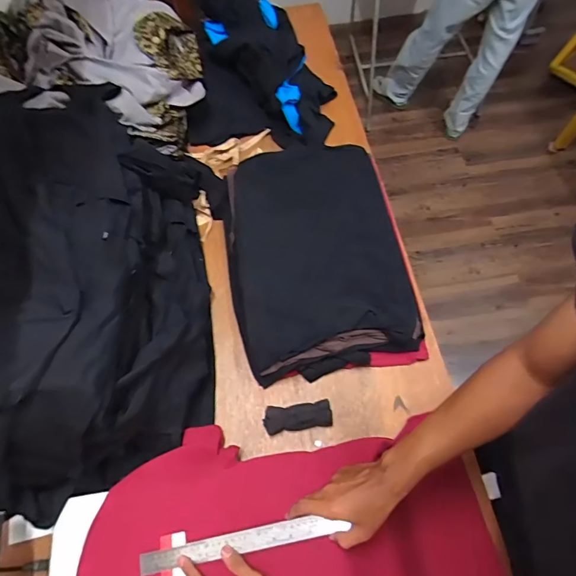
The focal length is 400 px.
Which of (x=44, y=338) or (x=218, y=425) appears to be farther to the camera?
(x=218, y=425)

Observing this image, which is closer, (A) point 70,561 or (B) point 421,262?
(A) point 70,561

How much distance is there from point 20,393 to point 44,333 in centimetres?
7.9

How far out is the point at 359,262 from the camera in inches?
35.15

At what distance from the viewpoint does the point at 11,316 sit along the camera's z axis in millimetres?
543

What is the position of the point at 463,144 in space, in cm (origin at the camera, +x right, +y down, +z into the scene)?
(94.9, -77.6, 216.7)

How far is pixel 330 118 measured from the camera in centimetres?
109.1

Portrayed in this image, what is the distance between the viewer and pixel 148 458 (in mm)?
720

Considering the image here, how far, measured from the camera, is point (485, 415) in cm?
48.2

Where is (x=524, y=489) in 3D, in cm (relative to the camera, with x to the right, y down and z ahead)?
(27.5, 23.5, 46.6)

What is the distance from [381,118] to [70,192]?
193.6 cm

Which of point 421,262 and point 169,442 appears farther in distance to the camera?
point 421,262

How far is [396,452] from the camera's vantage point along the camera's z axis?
54.7cm

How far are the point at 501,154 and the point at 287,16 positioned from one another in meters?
1.456

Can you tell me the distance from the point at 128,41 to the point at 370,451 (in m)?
1.103

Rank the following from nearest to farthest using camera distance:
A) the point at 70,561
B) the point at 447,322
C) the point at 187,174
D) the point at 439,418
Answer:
the point at 439,418, the point at 70,561, the point at 187,174, the point at 447,322

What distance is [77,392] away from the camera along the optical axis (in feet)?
1.741

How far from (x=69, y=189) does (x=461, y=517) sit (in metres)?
0.858

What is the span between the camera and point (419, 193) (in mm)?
1977

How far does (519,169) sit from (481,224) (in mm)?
439

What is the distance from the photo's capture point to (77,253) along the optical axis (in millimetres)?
605

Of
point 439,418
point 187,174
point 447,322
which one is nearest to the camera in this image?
point 439,418

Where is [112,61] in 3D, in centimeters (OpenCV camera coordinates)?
(-40.7, -52.6, 93.0)
